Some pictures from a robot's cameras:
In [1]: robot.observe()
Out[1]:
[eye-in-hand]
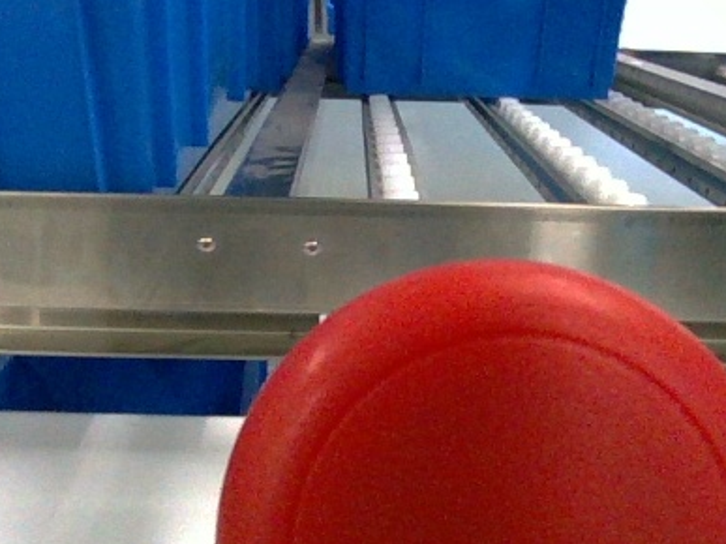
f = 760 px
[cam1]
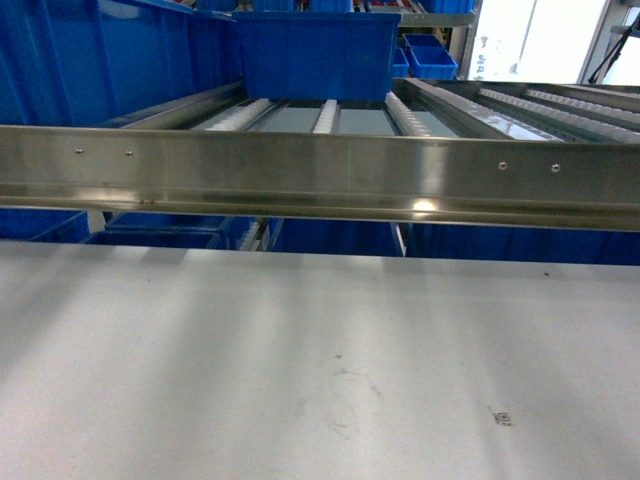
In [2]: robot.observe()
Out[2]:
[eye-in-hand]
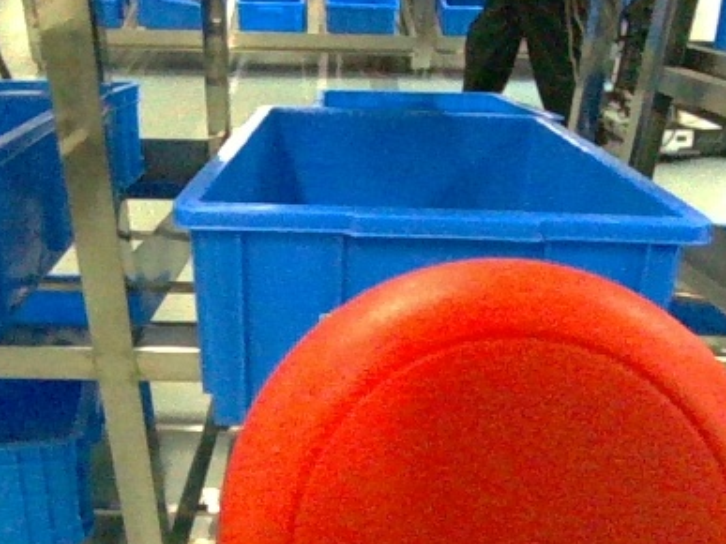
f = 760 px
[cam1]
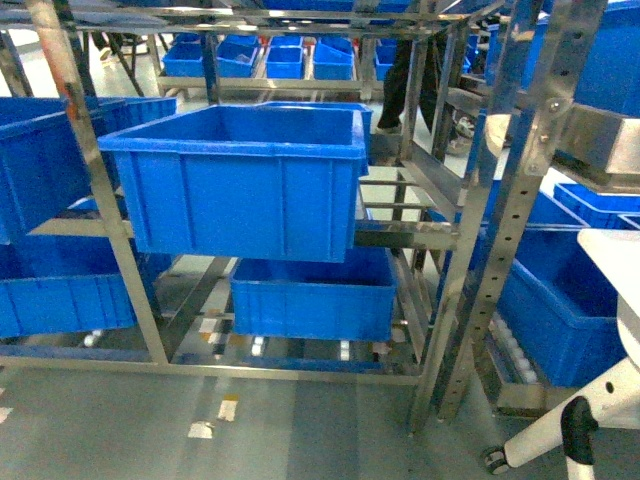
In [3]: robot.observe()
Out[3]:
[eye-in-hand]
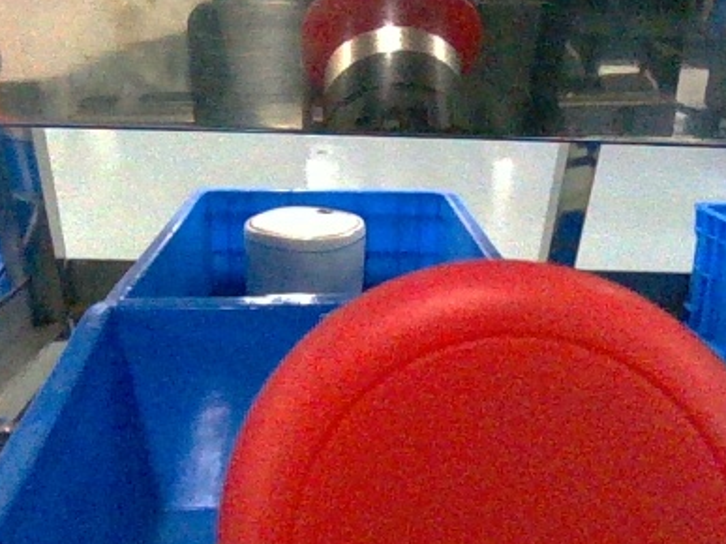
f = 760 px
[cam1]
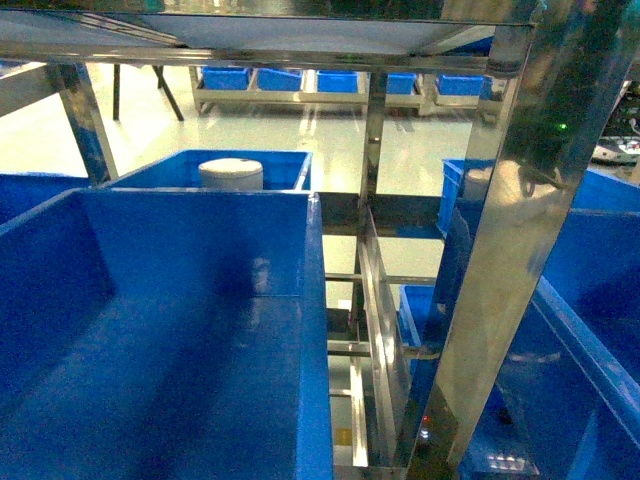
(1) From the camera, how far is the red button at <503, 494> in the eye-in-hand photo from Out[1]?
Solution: 0.060 m, roughly.
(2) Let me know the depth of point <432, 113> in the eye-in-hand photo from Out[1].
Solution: The depth is 0.859 m.
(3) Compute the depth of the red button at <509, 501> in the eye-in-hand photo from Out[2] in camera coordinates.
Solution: The red button at <509, 501> in the eye-in-hand photo from Out[2] sits about 0.068 m away.
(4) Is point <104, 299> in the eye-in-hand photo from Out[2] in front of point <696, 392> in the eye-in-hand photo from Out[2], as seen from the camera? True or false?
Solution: False
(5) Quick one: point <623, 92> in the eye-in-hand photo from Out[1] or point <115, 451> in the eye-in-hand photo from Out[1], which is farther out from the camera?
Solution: Point <623, 92> in the eye-in-hand photo from Out[1] sits farther back.
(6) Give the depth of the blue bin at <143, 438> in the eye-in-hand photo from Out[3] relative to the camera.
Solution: Somewhere near 0.552 m.
